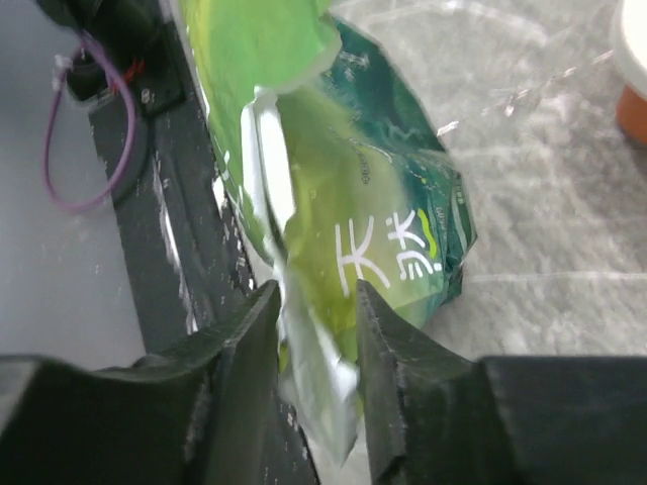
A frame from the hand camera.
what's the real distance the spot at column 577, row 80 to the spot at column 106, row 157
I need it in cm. Looks like 45.3cm.
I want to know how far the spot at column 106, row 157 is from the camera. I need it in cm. Close to 42.0cm.
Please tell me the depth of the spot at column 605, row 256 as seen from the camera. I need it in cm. 28.5cm.
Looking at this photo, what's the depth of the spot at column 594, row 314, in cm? 27.8cm, roughly.
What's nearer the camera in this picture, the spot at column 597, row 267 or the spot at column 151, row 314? The spot at column 597, row 267, it seems.
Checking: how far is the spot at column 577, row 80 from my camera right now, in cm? 32.0cm or so.
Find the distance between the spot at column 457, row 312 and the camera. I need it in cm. Around 30.2cm.
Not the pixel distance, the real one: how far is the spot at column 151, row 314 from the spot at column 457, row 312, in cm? I'd say 26.8cm.
